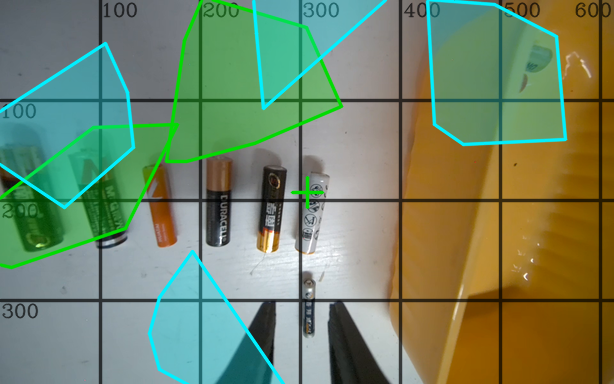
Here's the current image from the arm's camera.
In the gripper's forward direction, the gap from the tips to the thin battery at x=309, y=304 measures 3.9 cm.
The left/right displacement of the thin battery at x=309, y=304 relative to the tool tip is 0.3 cm right.
